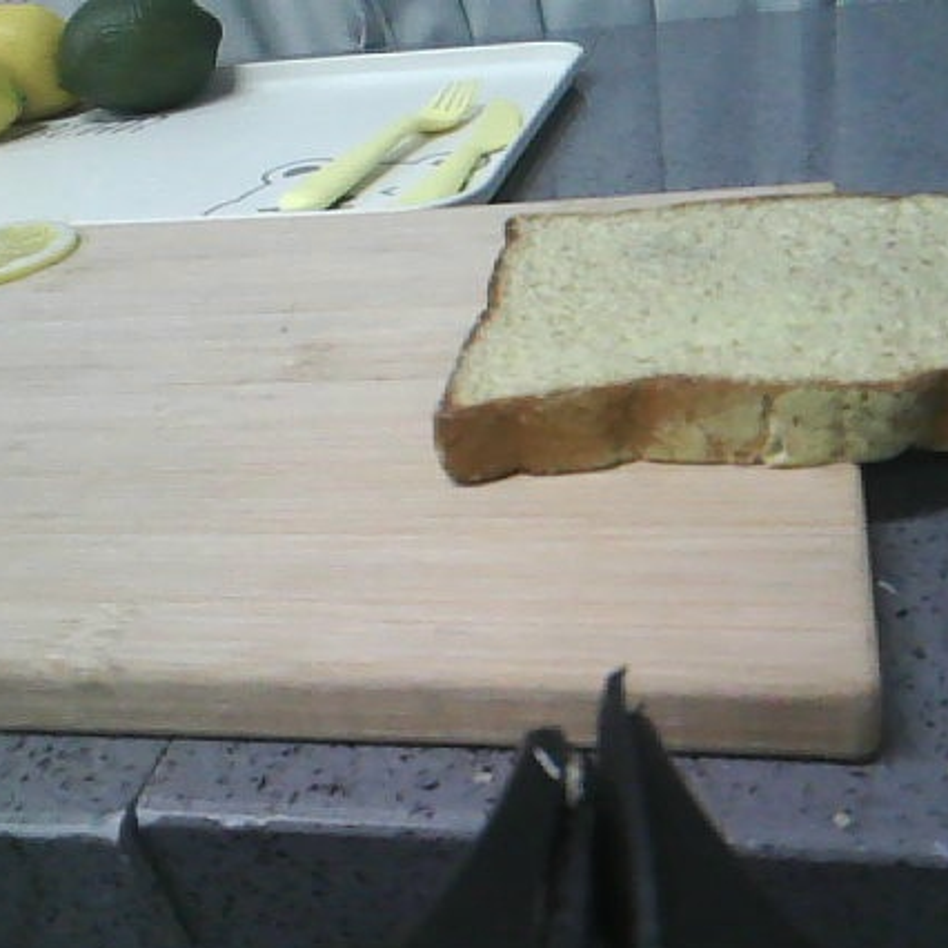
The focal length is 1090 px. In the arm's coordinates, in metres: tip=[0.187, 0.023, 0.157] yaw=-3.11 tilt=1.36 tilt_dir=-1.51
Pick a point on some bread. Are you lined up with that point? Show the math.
Bread: pixel (804, 328)
Where the gripper would land if lowered vertically: below the image
Gap right in the image ≈ 0.047 m
Gap up in the image ≈ 0.146 m
Image right, in the arm's axes = (cos(yaw), sin(yaw)) = (cos(-3.11), sin(-3.11)) = (-1.000, -0.032)
Image up, in the arm's axes = (-sin(yaw), cos(yaw)) = (0.032, -1.000)
Move = gap right × image right + gap up × image up = 0.047 × (-1.000, -0.032) + 0.146 × (0.032, -1.000) = (-0.042, -0.148) m
Target = tip + move = (0.187, 0.023) + (-0.042, -0.148) = (0.145, -0.125) m
Length of the move = √((-0.042)² + (-0.148)²) = 0.154 m
Lined up (within 0.02 m)? 0.154 ≥ 0.02, so no
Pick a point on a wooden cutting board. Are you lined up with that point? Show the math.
Wooden cutting board: pixel (165, 510)
Where the gripper would land if lowered vertically: below the image
Gap right in the image ≈ -0.098 m
Gap up in the image ≈ 0.122 m
Image right, in the arm's axes = (cos(yaw), sin(yaw)) = (cos(-3.11), sin(-3.11)) = (-1.000, -0.032)
Image up, in the arm's axes = (-sin(yaw), cos(yaw)) = (0.032, -1.000)
Move = gap right × image right + gap up × image up = -0.098 × (-1.000, -0.032) + 0.122 × (0.032, -1.000) = (0.102, -0.119) m
Target = tip + move = (0.187, 0.023) + (0.102, -0.119) = (0.289, -0.096) m
Length of the move = √(0.102² + (-0.119)²) = 0.157 m
Lined up (within 0.02 m)? 0.157 ≥ 0.02, so no
